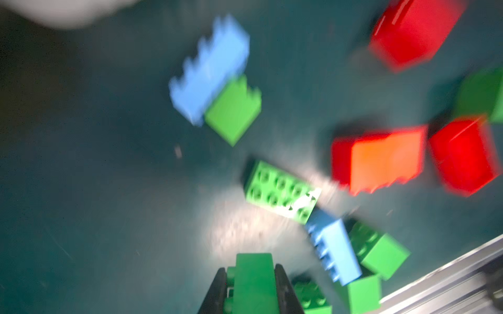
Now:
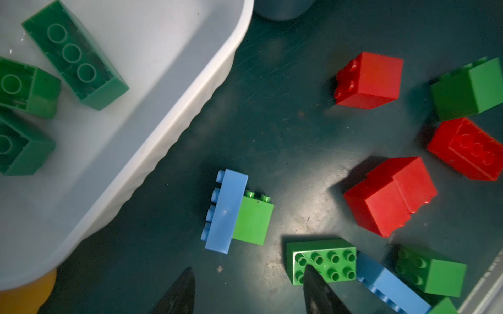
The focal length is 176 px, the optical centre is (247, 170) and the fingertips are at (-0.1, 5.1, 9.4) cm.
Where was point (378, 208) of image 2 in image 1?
[360, 160]
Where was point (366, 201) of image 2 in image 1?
[354, 145]
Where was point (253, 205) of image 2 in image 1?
[241, 93]
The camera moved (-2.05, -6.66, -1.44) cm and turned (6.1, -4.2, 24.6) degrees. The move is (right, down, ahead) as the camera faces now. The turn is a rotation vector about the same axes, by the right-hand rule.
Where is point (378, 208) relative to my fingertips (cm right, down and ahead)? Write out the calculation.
In image 1: (360, 160)
Lens distortion: small
Corrected for the turn = (360, 160) rotated by (-6.1, 4.2, -24.6) degrees = (366, 128)
Parallax in y = 128 − 208 = -80 px
Pixels from centre = 128 − 170 = -42 px
Depth = (focal length × move down − pixels from centre × move ahead) ÷ parallax = (176 × (-6.66) − (-42) × (-1.44)) ÷ (-80) = (-1172.16 − 60.48) ÷ (-80) = -1232.64 ÷ (-80) = 15.4 cm
Right of the camera ≈ 11.4 cm
Down from the camera ≈ 3.1 cm
Offset = (right, down, depth) − fingertips = (11.4, 3.1, 15.4) − (-0.1, 5.1, 9.4) = (11.5, -2.0, 6.0) cm
Would the fingertips close on that exact spot? no
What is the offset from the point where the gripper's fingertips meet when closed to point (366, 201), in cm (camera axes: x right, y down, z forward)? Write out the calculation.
In image 1: (354, 145)
Lens distortion: small
Corrected for the turn = (354, 145) rotated by (-6.1, 4.2, -24.6) degrees = (352, 117)
Parallax in y = 117 − 201 = -84 px
Pixels from centre = 117 − 170 = -53 px
Depth = (focal length × move down − pixels from centre × move ahead) ÷ parallax = (176 × (-6.66) − (-53) × (-1.44)) ÷ (-84) = (-1172.16 − 76.32) ÷ (-84) = -1248.48 ÷ (-84) = 14.9 cm
Right of the camera ≈ 10.1 cm
Down from the camera ≈ 2.4 cm
Offset = (right, down, depth) − fingertips = (10.1, 2.4, 14.9) − (-0.1, 5.1, 9.4) = (10.2, -2.7, 5.5) cm
Would the fingertips close on that exact spot? no
